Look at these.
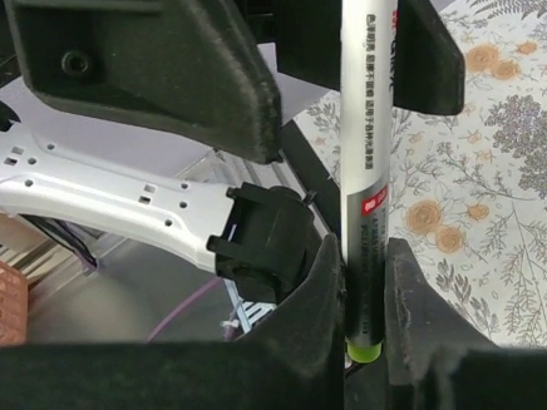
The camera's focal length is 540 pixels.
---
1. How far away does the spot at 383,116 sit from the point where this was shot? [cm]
10.1
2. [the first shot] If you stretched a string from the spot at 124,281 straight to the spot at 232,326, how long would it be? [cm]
20.2
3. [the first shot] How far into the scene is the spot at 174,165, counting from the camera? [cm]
78.2
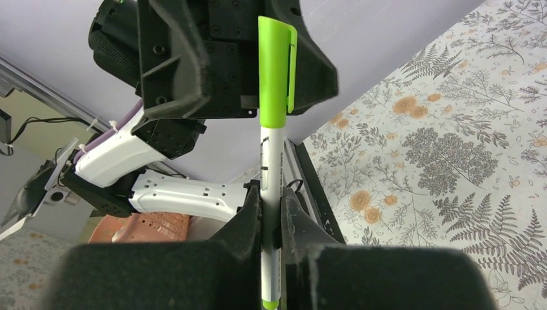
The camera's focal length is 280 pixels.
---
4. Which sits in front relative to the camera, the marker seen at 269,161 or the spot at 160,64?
marker seen at 269,161
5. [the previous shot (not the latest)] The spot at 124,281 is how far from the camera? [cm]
72.6
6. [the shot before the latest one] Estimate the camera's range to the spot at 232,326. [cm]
58.5
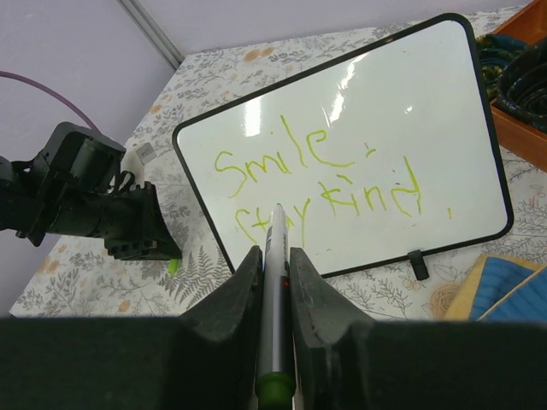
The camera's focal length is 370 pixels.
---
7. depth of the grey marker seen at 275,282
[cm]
11.7
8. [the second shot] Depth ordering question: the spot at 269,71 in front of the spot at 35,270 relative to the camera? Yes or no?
Yes
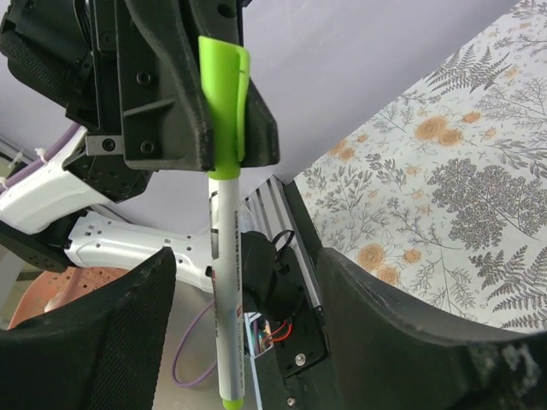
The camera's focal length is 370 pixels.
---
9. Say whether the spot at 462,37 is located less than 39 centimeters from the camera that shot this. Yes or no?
No
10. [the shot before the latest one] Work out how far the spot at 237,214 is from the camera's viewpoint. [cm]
40.7
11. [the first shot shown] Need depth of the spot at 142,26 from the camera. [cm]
11.5
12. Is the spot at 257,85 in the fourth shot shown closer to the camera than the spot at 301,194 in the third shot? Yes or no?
No
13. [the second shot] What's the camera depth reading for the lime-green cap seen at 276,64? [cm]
10.1
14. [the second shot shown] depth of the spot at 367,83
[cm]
70.3
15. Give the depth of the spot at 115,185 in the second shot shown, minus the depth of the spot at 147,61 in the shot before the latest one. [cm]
-47.0
